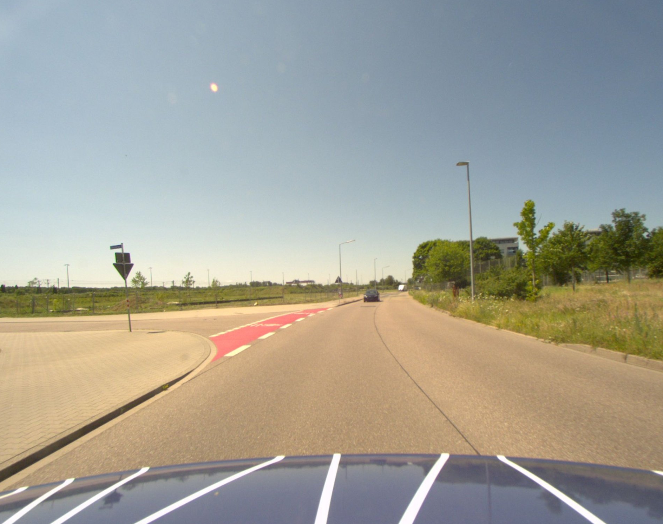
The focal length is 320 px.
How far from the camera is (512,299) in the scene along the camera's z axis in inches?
701

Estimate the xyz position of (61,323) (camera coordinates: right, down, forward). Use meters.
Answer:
(-19.03, 4.46, 22.59)

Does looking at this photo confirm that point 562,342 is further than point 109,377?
Yes

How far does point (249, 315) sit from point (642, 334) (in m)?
20.7

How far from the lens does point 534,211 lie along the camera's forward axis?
15868 millimetres

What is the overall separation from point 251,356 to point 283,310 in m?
18.0

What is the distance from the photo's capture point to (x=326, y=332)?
12523 mm

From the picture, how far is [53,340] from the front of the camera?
12776 millimetres

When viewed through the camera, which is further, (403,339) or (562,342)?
(403,339)

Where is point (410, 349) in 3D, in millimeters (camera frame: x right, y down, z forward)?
(2171, 2424, 8535)

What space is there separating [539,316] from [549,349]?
229 inches

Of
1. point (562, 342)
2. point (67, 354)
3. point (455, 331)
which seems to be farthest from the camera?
point (455, 331)

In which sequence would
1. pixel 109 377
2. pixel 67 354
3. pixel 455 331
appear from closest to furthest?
pixel 109 377, pixel 67 354, pixel 455 331

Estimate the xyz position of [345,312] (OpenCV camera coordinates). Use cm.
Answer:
(100, 365, 2246)

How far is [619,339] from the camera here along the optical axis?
6.49 m

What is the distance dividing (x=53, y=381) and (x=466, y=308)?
590 inches

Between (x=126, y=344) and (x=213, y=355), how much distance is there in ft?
13.8

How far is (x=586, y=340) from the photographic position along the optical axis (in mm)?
7216

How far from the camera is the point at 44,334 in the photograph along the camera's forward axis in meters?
15.8

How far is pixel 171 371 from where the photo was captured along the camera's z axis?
6.87 metres

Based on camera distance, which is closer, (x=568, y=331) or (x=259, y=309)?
(x=568, y=331)

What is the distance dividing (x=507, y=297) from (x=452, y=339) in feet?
31.6

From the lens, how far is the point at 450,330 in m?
12.1
